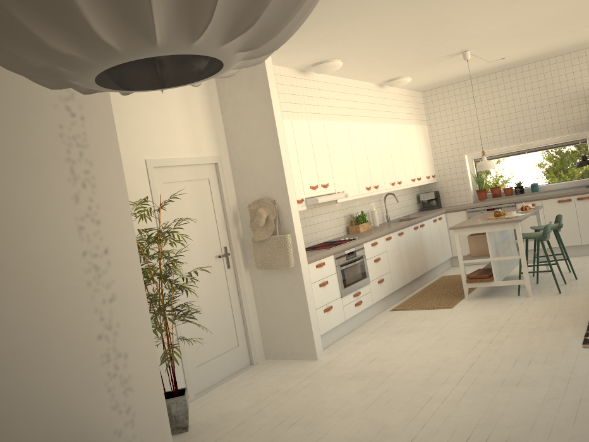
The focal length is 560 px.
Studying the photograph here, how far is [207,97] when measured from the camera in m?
5.32

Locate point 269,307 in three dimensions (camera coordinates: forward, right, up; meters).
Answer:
(5.44, -0.24, -0.84)

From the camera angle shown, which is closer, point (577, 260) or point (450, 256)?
point (577, 260)

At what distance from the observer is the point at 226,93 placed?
5389 mm

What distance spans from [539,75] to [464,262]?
3.69 metres

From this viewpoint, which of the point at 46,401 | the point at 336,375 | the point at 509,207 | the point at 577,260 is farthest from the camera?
the point at 509,207

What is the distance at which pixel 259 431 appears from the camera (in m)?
3.81

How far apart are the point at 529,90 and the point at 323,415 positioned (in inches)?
260

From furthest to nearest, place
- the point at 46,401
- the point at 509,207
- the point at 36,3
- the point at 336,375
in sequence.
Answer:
the point at 509,207 > the point at 336,375 > the point at 46,401 > the point at 36,3

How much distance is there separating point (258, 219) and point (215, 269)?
606 mm

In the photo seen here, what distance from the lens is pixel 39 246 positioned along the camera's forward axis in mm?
1834

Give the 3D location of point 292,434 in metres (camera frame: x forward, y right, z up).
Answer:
(3.67, -0.01, -1.38)

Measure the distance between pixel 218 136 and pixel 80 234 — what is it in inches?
138

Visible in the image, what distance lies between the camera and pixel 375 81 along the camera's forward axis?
25.1 ft

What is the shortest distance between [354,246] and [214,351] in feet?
6.70

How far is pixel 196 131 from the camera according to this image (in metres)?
5.13

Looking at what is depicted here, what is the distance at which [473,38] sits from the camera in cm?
617

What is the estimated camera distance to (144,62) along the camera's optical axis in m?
0.82

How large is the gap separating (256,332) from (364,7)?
10.2ft

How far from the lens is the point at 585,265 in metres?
7.28

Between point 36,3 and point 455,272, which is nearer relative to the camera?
point 36,3

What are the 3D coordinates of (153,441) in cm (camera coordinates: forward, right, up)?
(212, -53, -83)

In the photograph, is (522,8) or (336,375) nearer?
(336,375)
